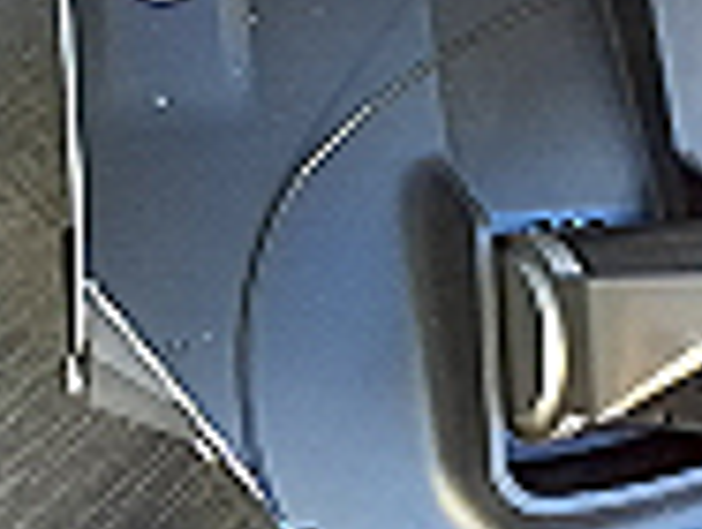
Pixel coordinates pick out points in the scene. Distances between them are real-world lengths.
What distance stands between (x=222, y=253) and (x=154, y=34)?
0.140m

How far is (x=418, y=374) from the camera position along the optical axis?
0.439m

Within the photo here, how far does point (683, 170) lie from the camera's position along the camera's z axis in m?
0.529

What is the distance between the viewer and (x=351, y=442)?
423mm

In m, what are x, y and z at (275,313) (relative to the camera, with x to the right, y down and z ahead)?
(-0.046, 0.031, 0.424)

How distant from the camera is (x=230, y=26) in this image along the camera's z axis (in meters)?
0.439

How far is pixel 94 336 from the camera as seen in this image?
1.334 feet

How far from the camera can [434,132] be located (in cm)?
46.4

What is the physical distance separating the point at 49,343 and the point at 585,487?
51.1 centimetres

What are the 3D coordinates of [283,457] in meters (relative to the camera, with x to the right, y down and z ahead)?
(-0.041, 0.117, 0.414)

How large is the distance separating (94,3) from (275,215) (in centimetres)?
16.3

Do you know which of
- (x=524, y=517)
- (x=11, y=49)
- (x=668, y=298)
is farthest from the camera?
(x=11, y=49)

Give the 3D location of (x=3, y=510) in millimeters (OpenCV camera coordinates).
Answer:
(-328, 234, 663)

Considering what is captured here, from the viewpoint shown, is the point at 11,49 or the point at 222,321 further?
the point at 11,49

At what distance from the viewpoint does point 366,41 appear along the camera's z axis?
0.464m

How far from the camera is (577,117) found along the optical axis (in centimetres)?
53.2

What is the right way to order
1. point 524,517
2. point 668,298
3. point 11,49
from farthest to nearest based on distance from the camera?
point 11,49 → point 524,517 → point 668,298

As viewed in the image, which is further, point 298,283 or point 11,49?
point 11,49

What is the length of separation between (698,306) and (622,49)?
29.8cm

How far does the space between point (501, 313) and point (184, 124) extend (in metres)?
0.228

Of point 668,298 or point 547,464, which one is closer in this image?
point 668,298

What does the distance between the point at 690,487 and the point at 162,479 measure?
0.502m

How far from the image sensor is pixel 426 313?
1.460ft
